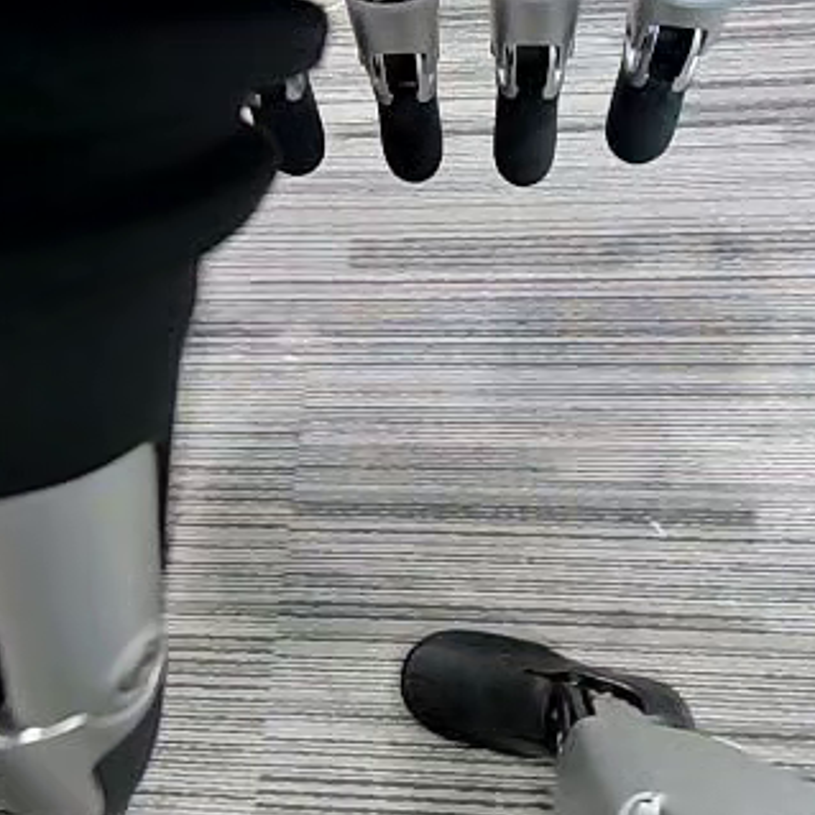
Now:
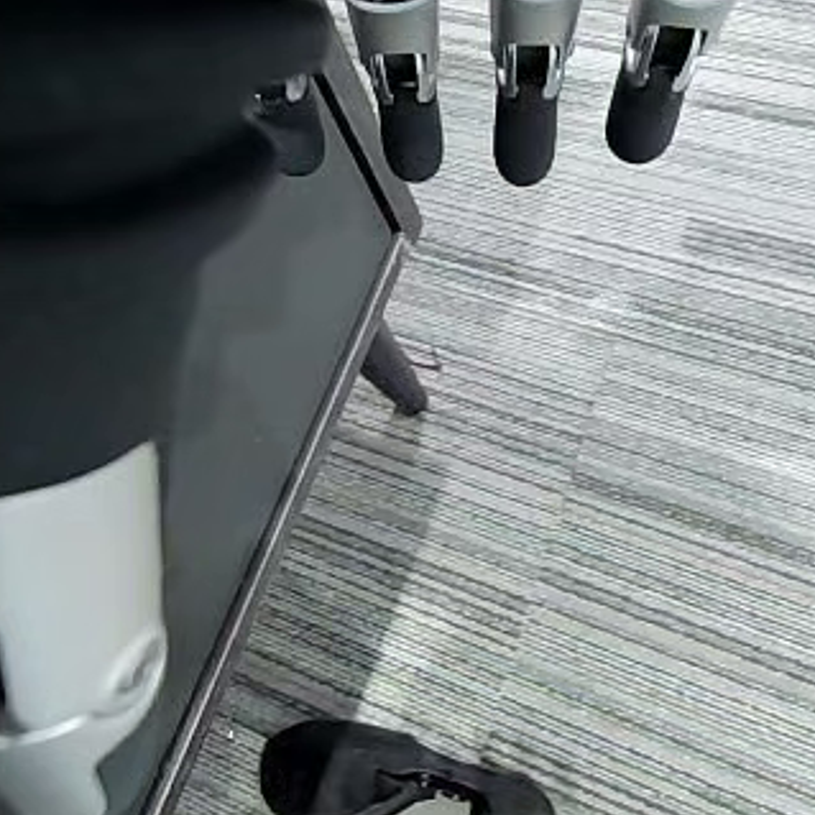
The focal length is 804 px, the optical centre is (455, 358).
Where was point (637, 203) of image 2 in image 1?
[303, 237]
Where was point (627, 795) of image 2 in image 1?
[401, 791]
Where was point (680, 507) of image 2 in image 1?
[395, 503]
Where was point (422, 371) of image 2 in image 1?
hidden
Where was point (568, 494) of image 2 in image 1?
[291, 525]
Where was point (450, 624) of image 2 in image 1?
[205, 688]
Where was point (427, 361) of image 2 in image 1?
hidden
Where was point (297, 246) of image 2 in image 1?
out of view
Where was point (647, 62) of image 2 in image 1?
on the gripper
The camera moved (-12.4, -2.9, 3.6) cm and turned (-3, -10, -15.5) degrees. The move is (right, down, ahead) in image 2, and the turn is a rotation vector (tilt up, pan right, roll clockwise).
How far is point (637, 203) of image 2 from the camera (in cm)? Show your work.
Same point in image 1: (303, 237)
Lens distortion: small
Corrected for the turn = (303, 237) rotated by (3, 10, 15.5) degrees = (486, 179)
Parallax in x = 486 − 637 = -151 px
Pixels from centre = 486 − 455 = 31 px
Depth = (focal length × move right − pixels from centre × move ahead) / parallax = (804 × (-12.4) − 31 × 3.6) / (-151) = (-9969.6 − 111.6) / (-151) = -10081.2 / (-151) = 66.8 cm
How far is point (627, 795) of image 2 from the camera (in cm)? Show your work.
Same point in image 1: (401, 791)
Lens distortion: small
Corrected for the turn = (401, 791) rotated by (3, 10, 15.5) degrees = (435, 725)
Parallax in x = 435 − 627 = -192 px
Pixels from centre = 435 − 455 = -20 px
Depth = (focal length × move right − pixels from centre × move ahead) / parallax = (804 × (-12.4) − (-20) × 3.6) / (-192) = (-9969.6 − (-72)) / (-192) = -9897.6 / (-192) = 51.6 cm
